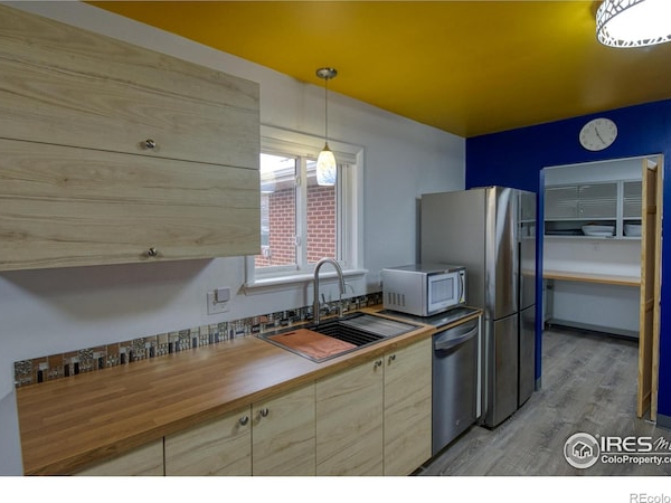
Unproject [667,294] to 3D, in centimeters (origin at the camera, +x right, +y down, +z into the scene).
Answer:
(240, 31, 254)

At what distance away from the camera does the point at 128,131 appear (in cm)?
132

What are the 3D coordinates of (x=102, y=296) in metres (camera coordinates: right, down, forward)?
(-1.00, 0.20, 1.57)

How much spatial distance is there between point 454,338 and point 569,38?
5.66ft

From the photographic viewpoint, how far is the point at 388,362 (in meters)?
1.88

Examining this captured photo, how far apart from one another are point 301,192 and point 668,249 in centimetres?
264

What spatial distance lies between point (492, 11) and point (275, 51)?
3.43 feet

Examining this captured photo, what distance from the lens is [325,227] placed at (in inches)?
109

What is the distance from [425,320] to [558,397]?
5.92 ft

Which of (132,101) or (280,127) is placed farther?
(280,127)

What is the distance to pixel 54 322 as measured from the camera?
4.81 feet

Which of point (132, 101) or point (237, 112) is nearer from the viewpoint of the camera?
point (132, 101)

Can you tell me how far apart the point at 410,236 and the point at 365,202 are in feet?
2.14

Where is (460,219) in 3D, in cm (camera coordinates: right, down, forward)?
(96, -24, 273)

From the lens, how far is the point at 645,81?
2.18 meters

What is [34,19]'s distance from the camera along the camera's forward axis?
1.13 metres

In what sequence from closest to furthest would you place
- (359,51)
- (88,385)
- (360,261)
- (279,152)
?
(88,385)
(359,51)
(279,152)
(360,261)

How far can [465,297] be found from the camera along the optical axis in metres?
2.70

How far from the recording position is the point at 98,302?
1.56m

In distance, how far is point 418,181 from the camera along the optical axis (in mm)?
3148

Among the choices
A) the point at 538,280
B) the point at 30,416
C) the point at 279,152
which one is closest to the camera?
the point at 30,416

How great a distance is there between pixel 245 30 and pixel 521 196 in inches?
88.9
